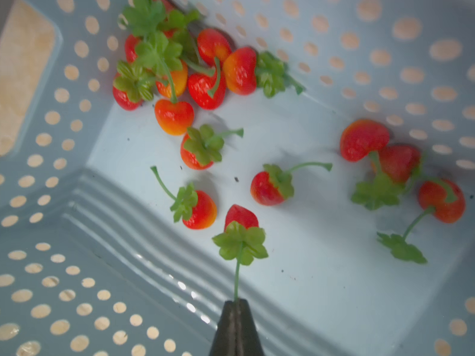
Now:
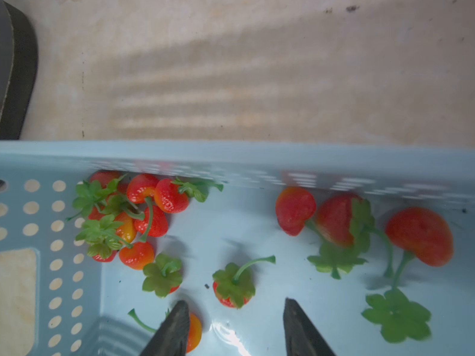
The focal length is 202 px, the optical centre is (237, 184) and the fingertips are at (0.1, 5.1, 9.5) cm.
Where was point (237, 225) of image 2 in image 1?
[294, 135]
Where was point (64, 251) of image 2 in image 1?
[85, 63]
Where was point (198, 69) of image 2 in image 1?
out of view
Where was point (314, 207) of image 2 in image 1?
[384, 143]
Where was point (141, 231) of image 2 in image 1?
[193, 90]
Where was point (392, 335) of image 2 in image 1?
[400, 256]
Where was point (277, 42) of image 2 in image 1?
out of view
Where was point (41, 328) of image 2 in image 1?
[28, 137]
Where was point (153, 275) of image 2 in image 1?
[196, 140]
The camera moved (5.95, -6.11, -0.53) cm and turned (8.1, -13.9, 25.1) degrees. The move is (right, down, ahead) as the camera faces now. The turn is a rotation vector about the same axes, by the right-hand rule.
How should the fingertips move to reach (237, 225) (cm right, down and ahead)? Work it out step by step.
In image 1: (294, 135)
Lens distortion: small
With the camera's turn undone = (294, 135) rotated by (-8.1, 13.9, -25.1) degrees = (325, 129)
Parallax in y = 129 - 225 = -96 px
Pixels from centre = 129 - 184 = -55 px
Depth = (focal length * move down - pixels from centre * move ahead) / parallax = (202 * (-6.11) - (-55) * (-0.53)) / (-96) = (-1234.22 - 29.15) / (-96) = -1263.37 / (-96) = 13.2 cm
Right of the camera: about 0.0 cm
Down from the camera: about 2.4 cm
Offset = (right, down, depth) - fingertips = (0.0, 2.4, 13.2) - (0.1, 5.1, 9.5) = (-0.1, -2.7, 3.7) cm
Between the fingers? no
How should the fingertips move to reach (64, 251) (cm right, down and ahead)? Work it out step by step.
In image 1: (85, 63)
Lens distortion: small, but non-square pixels can throw off triangulation
Depth by eye: about 16.1 cm
Right of the camera: about -13.8 cm
Down from the camera: about 4.9 cm
Offset = (right, down, depth) - fingertips = (-13.8, 4.9, 16.1) - (0.1, 5.1, 9.5) = (-13.9, -0.2, 6.6) cm
Between the fingers? no
